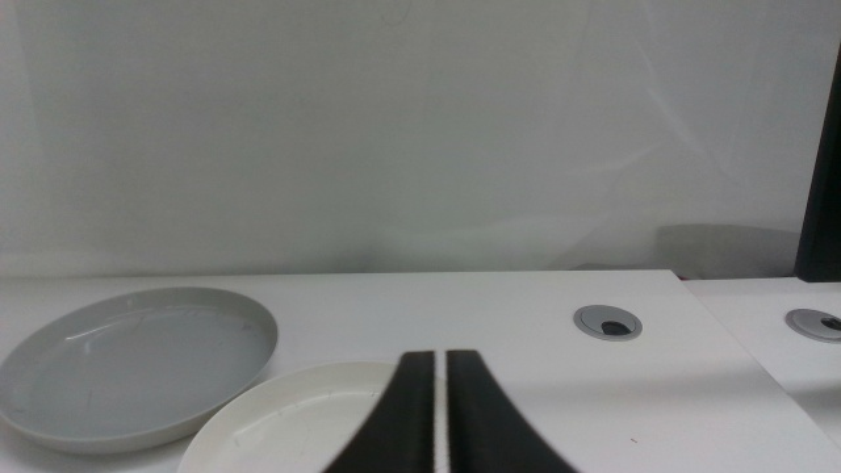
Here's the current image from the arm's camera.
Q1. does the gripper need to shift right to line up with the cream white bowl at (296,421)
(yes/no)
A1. No.

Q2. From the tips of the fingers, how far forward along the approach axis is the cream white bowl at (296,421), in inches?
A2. Roughly 8.7 in ahead of the tips.

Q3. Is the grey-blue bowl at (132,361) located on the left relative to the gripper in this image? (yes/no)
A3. Yes.

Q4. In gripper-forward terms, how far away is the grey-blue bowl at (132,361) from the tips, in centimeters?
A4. Around 28.3 cm forward.

